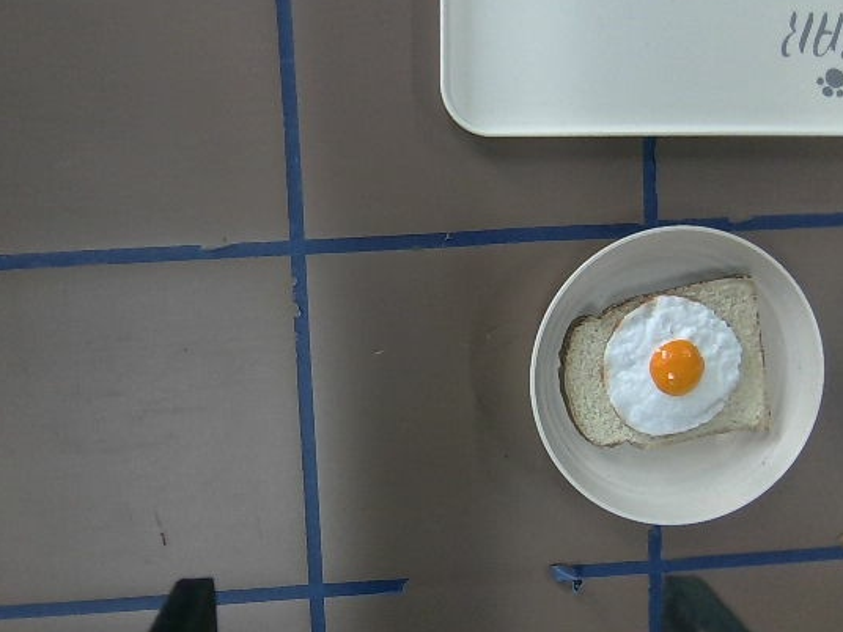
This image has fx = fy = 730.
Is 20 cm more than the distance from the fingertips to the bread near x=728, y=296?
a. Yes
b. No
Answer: b. No
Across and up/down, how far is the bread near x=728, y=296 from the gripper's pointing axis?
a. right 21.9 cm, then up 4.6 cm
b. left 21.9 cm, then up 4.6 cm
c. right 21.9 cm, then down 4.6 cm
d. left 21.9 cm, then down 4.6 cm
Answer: a. right 21.9 cm, then up 4.6 cm
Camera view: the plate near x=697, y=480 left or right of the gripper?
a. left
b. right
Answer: b. right
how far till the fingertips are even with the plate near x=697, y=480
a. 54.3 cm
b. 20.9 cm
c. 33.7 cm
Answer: c. 33.7 cm
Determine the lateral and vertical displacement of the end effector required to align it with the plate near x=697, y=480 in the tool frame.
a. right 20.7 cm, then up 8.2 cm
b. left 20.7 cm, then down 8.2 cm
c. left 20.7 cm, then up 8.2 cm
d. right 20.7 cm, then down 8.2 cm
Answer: d. right 20.7 cm, then down 8.2 cm
